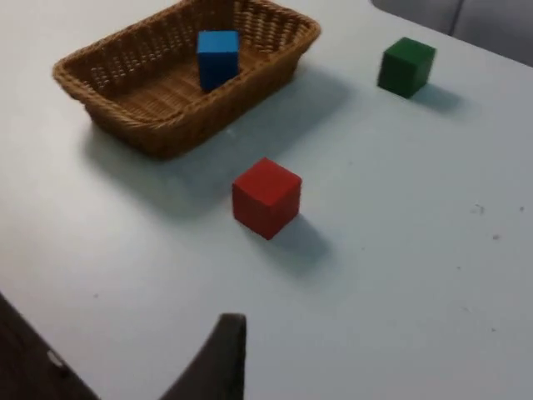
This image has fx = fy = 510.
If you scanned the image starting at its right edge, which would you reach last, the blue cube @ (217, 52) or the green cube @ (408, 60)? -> the blue cube
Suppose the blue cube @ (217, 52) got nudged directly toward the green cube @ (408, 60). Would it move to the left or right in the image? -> right
